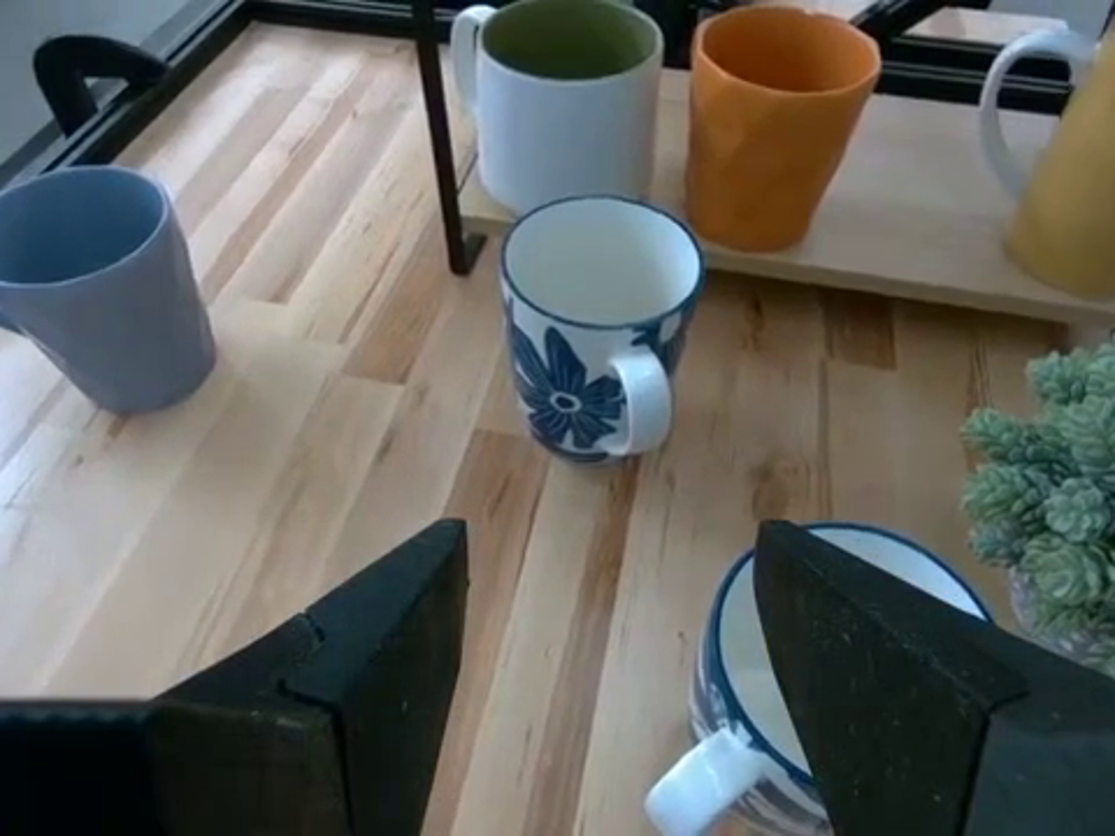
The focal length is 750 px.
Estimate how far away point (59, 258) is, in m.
0.37
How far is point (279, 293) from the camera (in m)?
0.46
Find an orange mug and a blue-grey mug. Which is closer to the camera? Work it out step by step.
Orange mug: pixel (783, 59), depth ≈ 39.3 cm
Blue-grey mug: pixel (602, 258), depth ≈ 34.8 cm
Comparison: 34.8 < 39.3
Answer: blue-grey mug
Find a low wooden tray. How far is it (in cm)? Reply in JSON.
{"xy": [907, 228], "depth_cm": 43.3}
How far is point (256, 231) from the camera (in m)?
0.49
